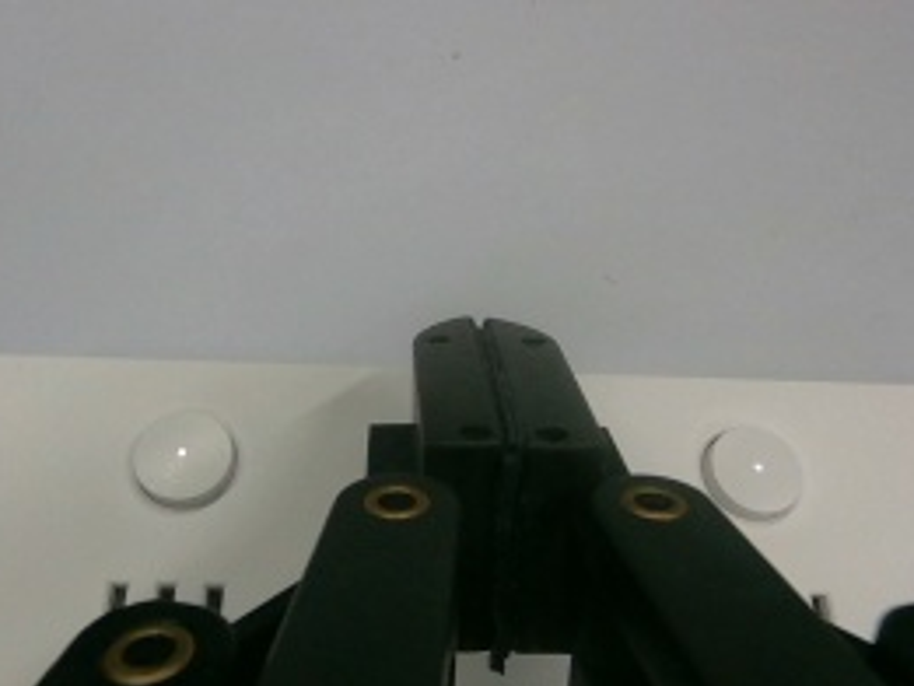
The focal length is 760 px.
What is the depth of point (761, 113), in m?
0.202
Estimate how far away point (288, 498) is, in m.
0.109
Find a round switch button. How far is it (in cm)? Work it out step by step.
Location: (180, 460)
Edge pixels: (131, 460), (236, 460)
Size in the image = 236 - 131 = 105 px
Actual size ≈ 1.5 cm
Distance from the camera = focal length × actual size / size in the image = 760 × 1.5 / 105 = 10.9 cm
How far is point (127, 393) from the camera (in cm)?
11.4
